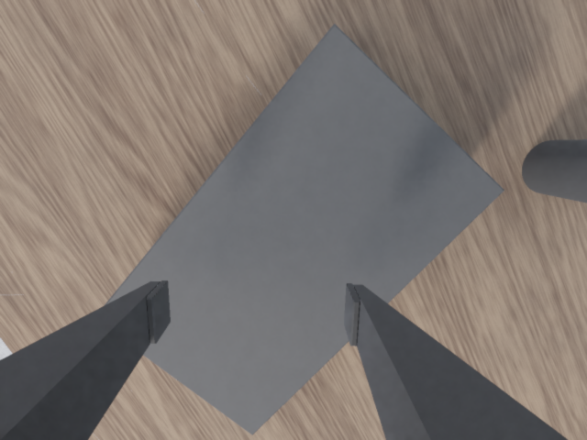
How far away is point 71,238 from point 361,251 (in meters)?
0.16

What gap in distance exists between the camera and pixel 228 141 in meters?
0.18

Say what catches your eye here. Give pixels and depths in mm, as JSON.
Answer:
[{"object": "box", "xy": [304, 231], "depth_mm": 144}]

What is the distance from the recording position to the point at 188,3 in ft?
0.55

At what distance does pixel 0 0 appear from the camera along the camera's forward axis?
0.549 feet

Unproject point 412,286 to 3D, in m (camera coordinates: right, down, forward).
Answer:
(0.069, 0.038, 0.196)

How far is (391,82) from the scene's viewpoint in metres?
0.13

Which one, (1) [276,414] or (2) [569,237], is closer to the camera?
(2) [569,237]

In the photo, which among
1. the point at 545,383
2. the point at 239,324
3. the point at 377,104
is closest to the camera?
the point at 377,104

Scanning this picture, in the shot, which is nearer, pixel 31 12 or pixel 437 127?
pixel 437 127

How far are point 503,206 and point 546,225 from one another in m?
0.03

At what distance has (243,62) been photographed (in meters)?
0.17

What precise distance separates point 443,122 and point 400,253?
79 mm

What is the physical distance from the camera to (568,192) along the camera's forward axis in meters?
0.15

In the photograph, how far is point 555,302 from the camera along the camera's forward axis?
7.74 inches

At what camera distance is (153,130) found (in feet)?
0.59

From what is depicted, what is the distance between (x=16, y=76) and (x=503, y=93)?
0.821 feet

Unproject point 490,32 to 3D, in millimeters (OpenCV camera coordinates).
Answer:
(97, -92, 167)
